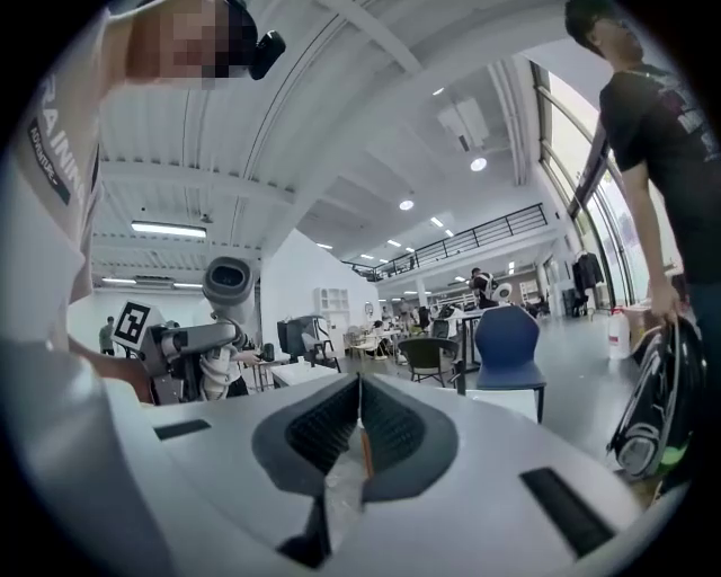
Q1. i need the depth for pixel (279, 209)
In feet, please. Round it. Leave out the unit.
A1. 7

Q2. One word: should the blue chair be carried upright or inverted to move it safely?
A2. Upright

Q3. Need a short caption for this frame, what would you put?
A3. Robot gripper in a busy workshop

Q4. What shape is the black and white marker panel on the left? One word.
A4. Square

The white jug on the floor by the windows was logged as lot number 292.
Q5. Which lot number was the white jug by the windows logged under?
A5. Lot 292

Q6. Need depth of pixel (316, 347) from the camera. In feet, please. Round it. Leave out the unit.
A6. 7

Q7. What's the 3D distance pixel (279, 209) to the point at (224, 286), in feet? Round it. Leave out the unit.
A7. 8

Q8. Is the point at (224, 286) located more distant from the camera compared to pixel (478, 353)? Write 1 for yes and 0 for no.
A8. 0

